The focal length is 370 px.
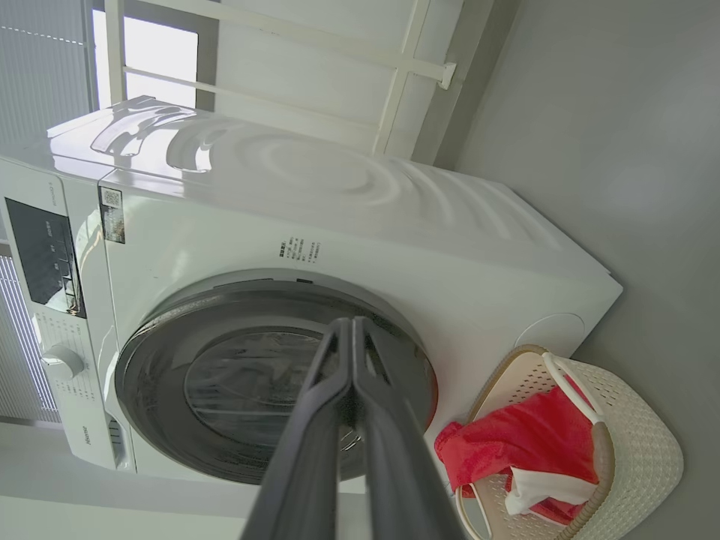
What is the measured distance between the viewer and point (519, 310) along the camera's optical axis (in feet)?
1.701

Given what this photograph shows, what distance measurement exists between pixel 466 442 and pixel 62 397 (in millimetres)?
647

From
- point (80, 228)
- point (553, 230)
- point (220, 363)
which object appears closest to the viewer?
point (80, 228)

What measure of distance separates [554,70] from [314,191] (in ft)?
2.327

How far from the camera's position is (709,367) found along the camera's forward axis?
1.469 ft

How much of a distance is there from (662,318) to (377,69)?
112.9 cm

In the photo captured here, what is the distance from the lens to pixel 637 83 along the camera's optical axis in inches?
25.68

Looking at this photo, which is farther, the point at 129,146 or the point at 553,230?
the point at 553,230

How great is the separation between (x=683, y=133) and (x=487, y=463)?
0.556 m

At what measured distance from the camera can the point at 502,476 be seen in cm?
59.1

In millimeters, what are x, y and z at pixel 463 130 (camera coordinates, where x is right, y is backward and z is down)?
(336, -1272, -458)

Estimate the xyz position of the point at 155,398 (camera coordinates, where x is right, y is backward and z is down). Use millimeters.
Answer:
(-294, -495, 184)

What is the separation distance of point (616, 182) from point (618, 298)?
203 mm

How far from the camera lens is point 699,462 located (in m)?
0.427

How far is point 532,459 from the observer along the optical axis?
1.664ft

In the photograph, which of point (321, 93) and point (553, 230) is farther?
point (321, 93)

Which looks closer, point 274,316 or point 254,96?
point 274,316

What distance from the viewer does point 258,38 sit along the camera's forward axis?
4.033 feet

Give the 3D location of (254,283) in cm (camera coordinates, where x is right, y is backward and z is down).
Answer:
(-12.9, -43.9, 1.6)

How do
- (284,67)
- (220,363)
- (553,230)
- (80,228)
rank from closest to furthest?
(80,228) → (220,363) → (553,230) → (284,67)

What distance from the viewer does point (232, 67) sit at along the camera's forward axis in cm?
125.4

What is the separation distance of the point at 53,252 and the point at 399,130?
120.7 centimetres

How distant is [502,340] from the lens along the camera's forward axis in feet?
1.771
